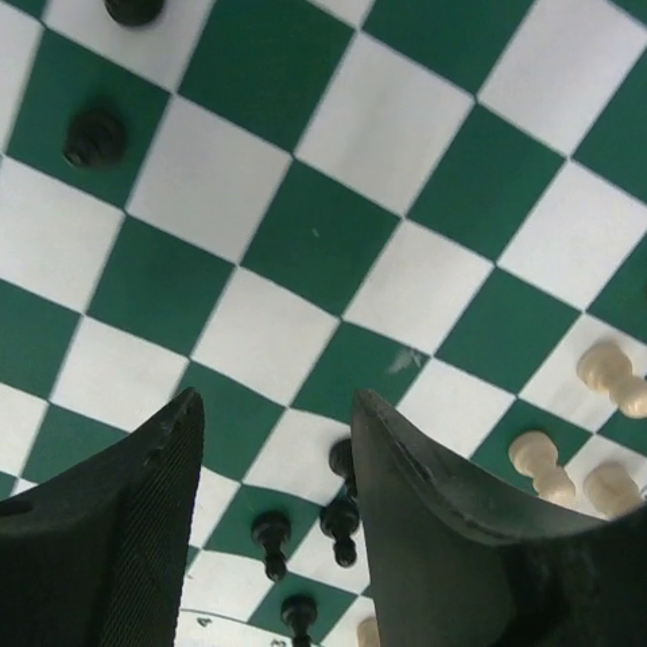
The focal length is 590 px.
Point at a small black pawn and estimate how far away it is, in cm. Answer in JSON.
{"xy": [270, 526], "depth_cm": 22.5}
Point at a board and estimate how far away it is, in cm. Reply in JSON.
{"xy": [405, 196], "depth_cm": 17.4}
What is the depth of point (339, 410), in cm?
20.6
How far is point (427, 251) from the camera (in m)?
0.18
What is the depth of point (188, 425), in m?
0.12
